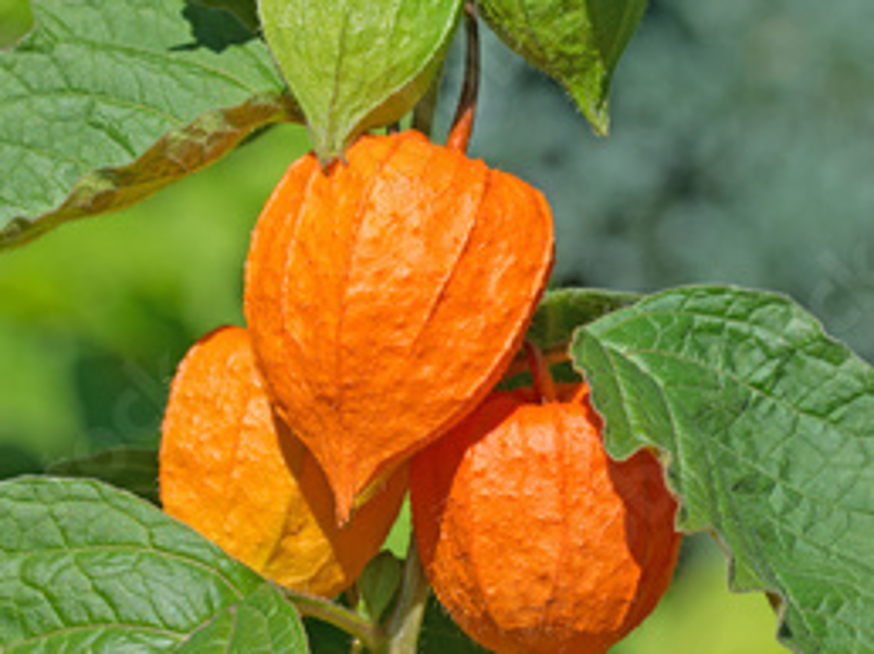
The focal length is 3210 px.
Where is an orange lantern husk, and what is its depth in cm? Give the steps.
Position in the image: (391, 299)
Edges: (340, 520), (455, 150)
Size in the image = √((455 - 340)² + (520 - 150)²) = 387 px
True size ≈ 5.3 cm
Depth = focal length · true size / size in the image = 3210 · 5.3 / 387 = 44.0 cm
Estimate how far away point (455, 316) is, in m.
0.44
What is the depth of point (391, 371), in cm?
43.8
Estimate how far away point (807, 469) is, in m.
0.44
